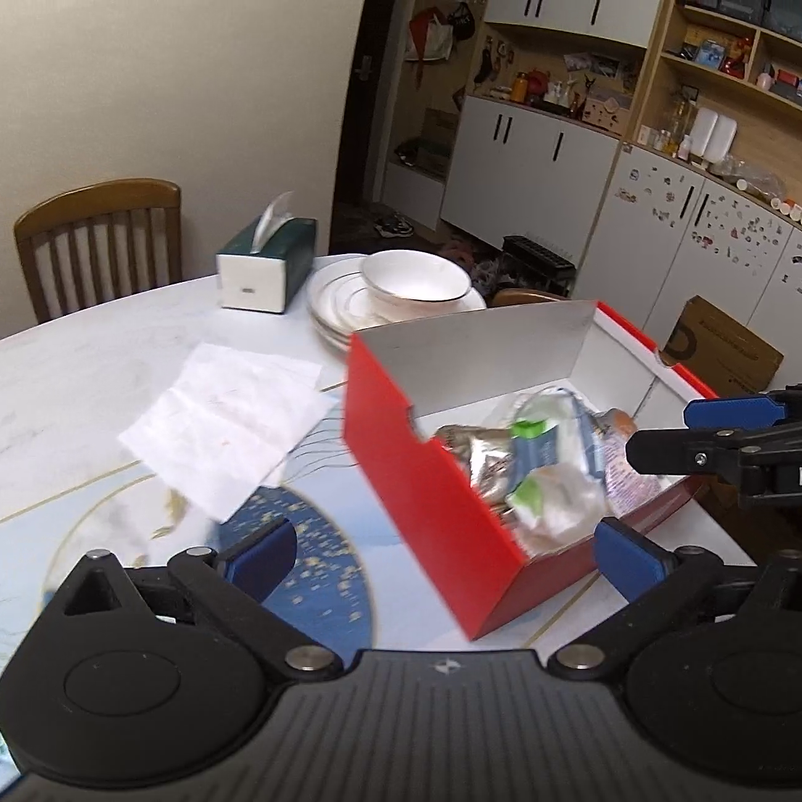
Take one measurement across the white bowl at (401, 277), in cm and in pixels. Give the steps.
Physical span ≈ 11.2 cm
Edges: (363, 277), (469, 277)
Apparent span = 469 - 363 = 106 px
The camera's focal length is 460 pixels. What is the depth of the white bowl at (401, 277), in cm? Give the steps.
Distance = focal length × physical span / apparent span = 460 × 11.2 / 106 = 48.6 cm
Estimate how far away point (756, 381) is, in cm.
146.9
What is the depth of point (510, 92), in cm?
211.4
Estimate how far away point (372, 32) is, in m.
2.20
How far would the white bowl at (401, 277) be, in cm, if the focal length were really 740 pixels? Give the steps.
Distance = focal length × physical span / apparent span = 740 × 11.2 / 106 = 78.2 cm
